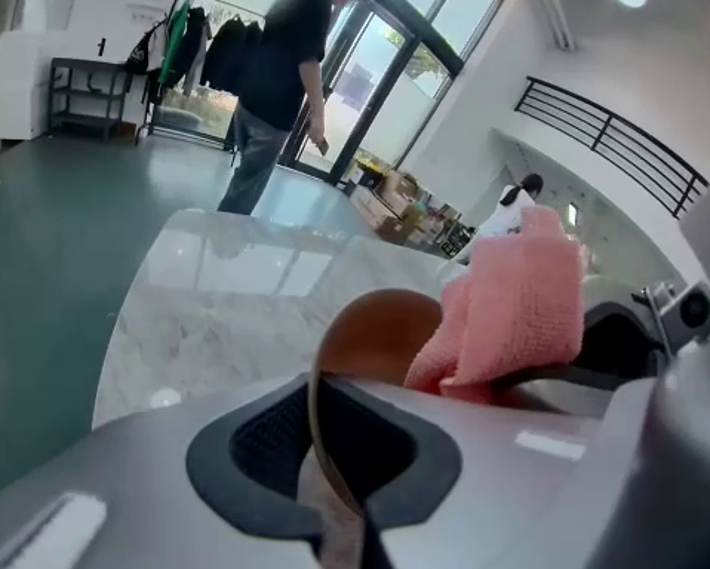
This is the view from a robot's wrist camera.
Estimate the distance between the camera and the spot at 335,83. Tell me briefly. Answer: Estimated at 7 feet.
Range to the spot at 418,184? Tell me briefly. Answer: The camera is 10 feet from the spot at 418,184.
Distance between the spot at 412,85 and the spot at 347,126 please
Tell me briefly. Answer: Just about 4 feet.
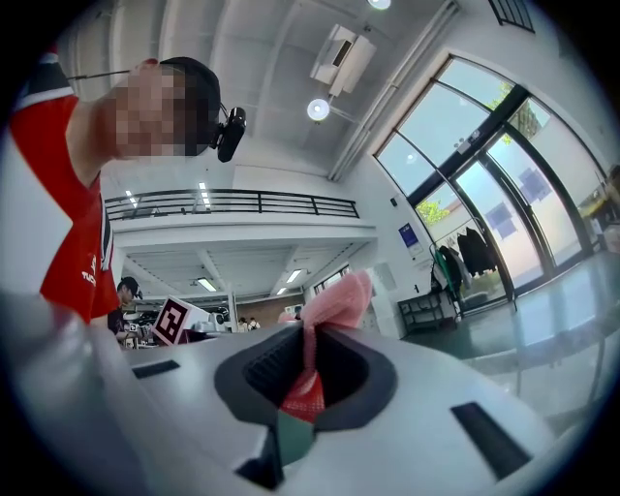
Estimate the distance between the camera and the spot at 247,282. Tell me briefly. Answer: Estimated at 15 feet.
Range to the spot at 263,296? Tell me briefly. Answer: The camera is 20 feet from the spot at 263,296.
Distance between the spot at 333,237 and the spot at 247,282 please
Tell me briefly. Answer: Just about 11 feet.
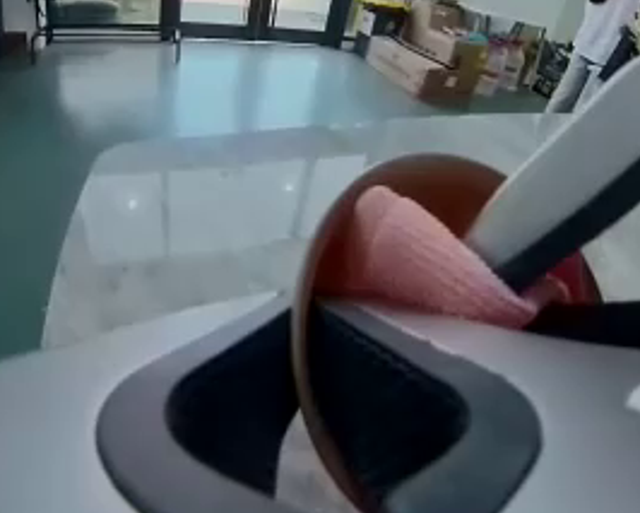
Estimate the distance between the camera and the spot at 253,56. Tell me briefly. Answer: Estimated at 8 feet.
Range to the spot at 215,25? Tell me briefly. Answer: The camera is 8 feet from the spot at 215,25.
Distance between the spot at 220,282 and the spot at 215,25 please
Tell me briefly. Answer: Just about 10 feet.
